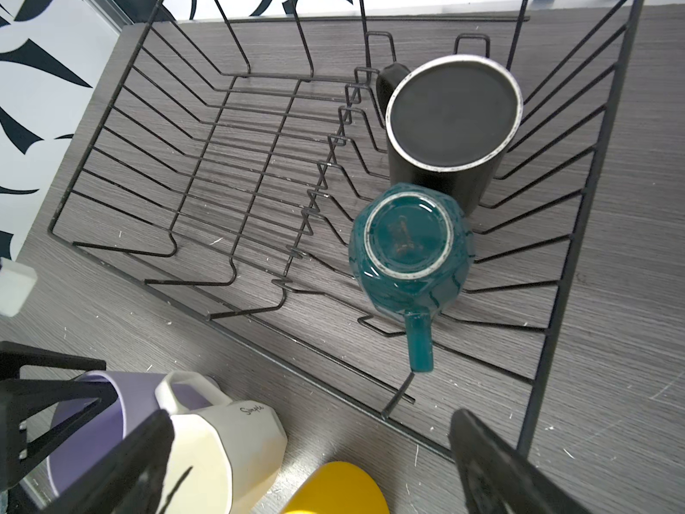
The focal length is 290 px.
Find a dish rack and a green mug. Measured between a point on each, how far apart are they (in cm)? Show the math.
Dish rack: pixel (232, 166), depth ~ 39.5 cm
Green mug: pixel (410, 242), depth ~ 15.8 cm
Offset across the image ~ 19.7 cm
Depth offset = 39.5 - 15.8 = 23.7 cm
Straight-line distance = sqrt(offset across the image**2 + depth offset**2) = sqrt(19.7**2 + 23.7**2) = 30.8 cm
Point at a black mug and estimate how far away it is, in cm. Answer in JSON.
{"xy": [450, 105], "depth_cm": 19.0}
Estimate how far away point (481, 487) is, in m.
0.08
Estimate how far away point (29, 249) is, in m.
0.52
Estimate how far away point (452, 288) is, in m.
0.17
